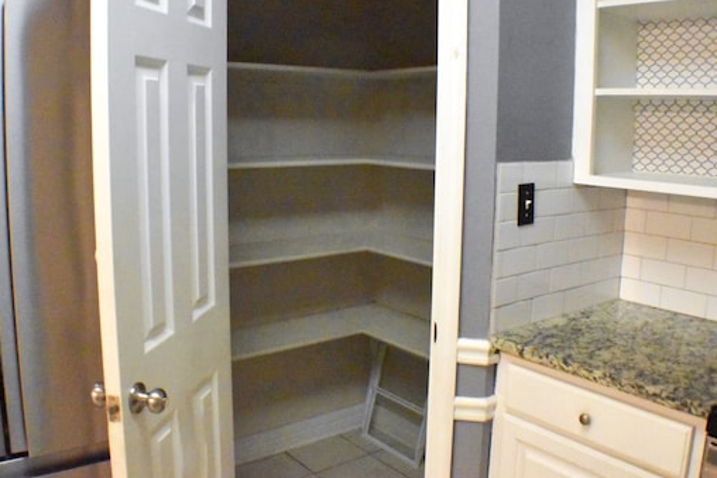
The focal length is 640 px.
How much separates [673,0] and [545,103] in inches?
16.7

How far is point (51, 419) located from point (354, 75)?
6.41 ft

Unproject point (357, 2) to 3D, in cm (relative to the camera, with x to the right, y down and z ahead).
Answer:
(0, -119, 316)

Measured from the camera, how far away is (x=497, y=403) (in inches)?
74.1

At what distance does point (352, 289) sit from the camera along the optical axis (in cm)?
332

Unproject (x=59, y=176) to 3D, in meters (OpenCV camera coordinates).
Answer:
(-0.79, -0.16, 1.66)

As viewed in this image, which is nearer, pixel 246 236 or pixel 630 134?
pixel 630 134

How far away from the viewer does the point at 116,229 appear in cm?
131

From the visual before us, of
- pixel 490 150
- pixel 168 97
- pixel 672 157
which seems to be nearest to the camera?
pixel 168 97

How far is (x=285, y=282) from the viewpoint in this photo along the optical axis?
307 centimetres

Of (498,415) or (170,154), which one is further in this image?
(498,415)

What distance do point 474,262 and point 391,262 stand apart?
1476mm

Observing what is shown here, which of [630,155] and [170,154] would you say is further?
[630,155]

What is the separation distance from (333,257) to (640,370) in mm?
1779

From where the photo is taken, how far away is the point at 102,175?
1.28 m

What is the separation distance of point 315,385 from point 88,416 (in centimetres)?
155

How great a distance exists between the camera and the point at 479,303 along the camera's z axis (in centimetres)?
181

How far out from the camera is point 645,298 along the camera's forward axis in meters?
2.19

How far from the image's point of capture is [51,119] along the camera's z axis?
163cm

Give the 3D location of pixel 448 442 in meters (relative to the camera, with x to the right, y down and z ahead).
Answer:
(0.26, 0.59, 1.89)

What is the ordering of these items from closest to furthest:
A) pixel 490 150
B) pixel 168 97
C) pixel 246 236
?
pixel 168 97 < pixel 490 150 < pixel 246 236

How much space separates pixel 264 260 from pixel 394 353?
949 mm

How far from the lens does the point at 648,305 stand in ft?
7.15
